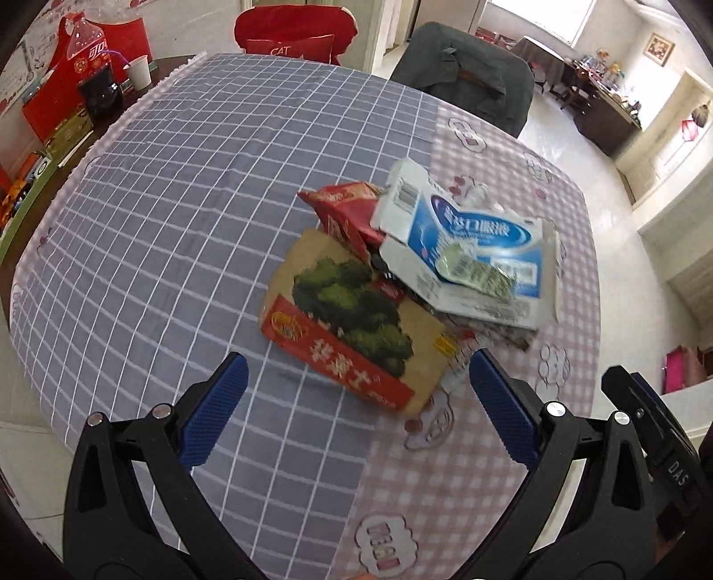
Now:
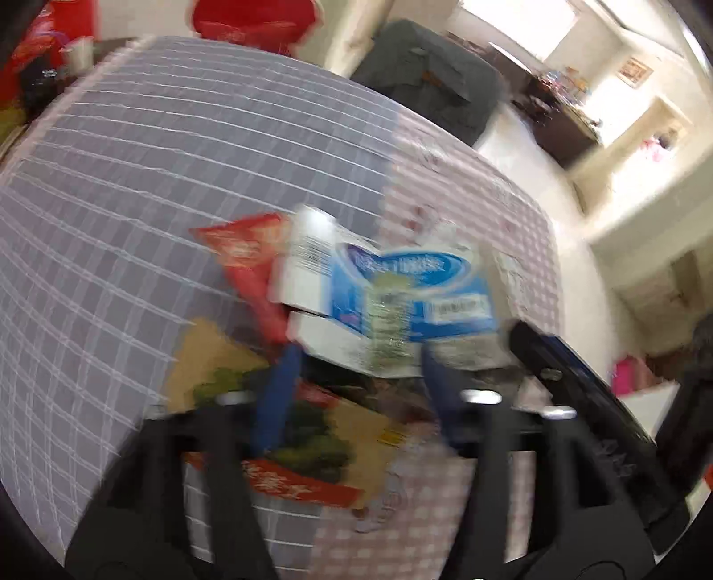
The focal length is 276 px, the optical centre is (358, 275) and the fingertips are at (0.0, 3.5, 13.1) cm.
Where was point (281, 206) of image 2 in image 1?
[348, 176]
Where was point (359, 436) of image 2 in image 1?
[419, 334]
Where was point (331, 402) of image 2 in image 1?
[399, 297]
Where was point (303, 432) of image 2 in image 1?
[374, 318]
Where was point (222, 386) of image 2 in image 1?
[321, 272]
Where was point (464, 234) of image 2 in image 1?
[498, 198]
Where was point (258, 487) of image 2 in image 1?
[327, 371]
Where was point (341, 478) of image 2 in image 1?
[400, 373]
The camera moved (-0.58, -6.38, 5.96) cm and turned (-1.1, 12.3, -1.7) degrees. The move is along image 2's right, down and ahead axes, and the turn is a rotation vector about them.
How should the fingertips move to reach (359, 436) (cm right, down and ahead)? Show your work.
Match in image 1: (419, 334)
Lens distortion: too large to triangulate
Depth ≈ 16.7 cm
Right of the camera ≈ 0.1 cm
Down from the camera ≈ 11.1 cm
Offset = (right, down, depth) - fingertips = (0.1, 11.1, 16.7) - (0.0, 3.5, 13.1) = (0.1, 7.6, 3.6) cm
Between the fingers? no
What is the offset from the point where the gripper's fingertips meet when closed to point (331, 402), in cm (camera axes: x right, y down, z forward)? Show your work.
Match in image 1: (399, 297)
Lens distortion: too large to triangulate
Depth ≈ 16.3 cm
Right of the camera ≈ -1.7 cm
Down from the camera ≈ 8.2 cm
Offset = (right, down, depth) - fingertips = (-1.7, 8.2, 16.3) - (0.0, 3.5, 13.1) = (-1.7, 4.7, 3.2) cm
Between the fingers? no
